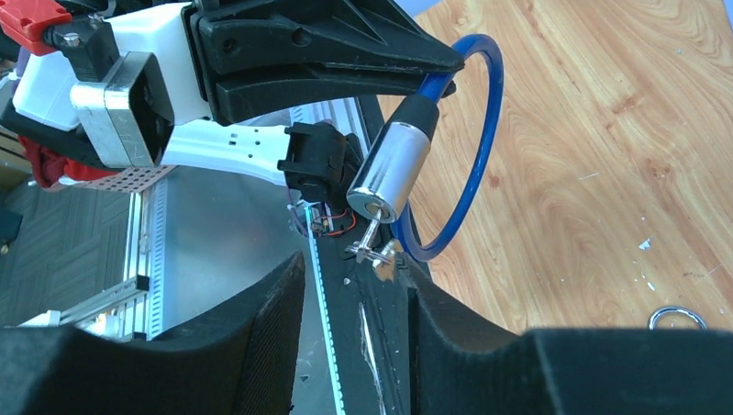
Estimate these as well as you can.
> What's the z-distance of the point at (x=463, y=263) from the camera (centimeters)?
48.4
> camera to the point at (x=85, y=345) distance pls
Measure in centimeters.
3.7
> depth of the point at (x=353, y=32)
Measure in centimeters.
20.4
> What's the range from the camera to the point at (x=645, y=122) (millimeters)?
439
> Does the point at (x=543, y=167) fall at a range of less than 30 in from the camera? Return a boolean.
True
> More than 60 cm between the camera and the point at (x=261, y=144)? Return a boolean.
False
